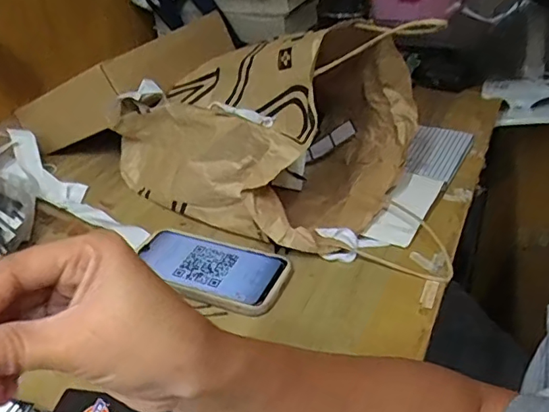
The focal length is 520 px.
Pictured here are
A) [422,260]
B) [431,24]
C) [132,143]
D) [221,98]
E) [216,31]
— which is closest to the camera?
[431,24]

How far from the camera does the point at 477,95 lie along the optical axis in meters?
0.869

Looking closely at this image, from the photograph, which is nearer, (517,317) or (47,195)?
(47,195)

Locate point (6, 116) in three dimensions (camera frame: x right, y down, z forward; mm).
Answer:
(-377, -125, 736)

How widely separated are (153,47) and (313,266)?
53.4cm

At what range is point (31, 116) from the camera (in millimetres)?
715

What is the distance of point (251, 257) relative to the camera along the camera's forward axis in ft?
1.731

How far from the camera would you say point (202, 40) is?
2.778ft

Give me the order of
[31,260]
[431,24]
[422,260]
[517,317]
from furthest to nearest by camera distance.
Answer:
[517,317]
[422,260]
[431,24]
[31,260]

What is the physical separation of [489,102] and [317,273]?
0.517m

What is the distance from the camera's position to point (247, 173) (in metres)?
0.546

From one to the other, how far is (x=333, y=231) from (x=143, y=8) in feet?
1.895

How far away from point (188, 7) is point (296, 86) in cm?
48.0

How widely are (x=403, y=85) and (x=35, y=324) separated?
49.4 centimetres

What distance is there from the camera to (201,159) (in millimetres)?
551

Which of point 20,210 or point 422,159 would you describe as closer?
point 20,210

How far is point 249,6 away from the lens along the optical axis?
845 mm

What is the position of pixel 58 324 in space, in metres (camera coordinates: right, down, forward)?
(-0.082, 0.045, 0.199)

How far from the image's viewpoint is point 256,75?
569 mm

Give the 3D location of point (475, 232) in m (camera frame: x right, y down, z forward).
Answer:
(0.504, 0.067, 1.313)

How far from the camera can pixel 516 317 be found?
1306 mm

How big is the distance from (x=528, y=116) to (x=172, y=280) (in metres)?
0.666

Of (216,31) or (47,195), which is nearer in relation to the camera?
(47,195)
